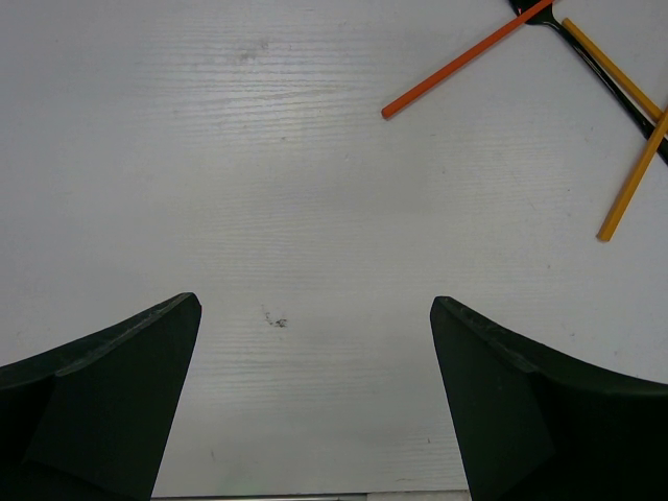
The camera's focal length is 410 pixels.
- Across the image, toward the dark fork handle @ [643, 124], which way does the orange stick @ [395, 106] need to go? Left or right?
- Right.
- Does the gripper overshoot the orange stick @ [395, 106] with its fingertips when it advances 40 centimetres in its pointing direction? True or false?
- True.
